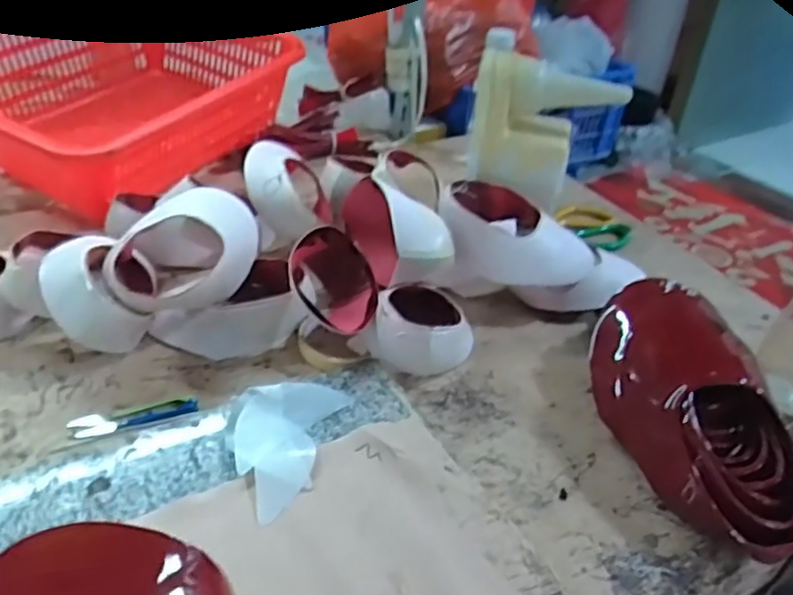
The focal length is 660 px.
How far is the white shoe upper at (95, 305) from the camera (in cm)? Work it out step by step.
Edges: (69, 240), (123, 353)
Physical span ~ 11.7 cm
Apparent span = sqrt((123 - 69)**2 + (353 - 240)**2) = 125 px
Depth = focal length * physical span / apparent span = 660 * 11.7 / 125 = 61.8 cm
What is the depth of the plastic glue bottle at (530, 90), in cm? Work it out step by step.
Edges: (487, 33), (630, 101)
Physical span ~ 20.2 cm
Apparent span = sqrt((630 - 487)**2 + (101 - 33)**2) = 158 px
Depth = focal length * physical span / apparent span = 660 * 20.2 / 158 = 84.4 cm
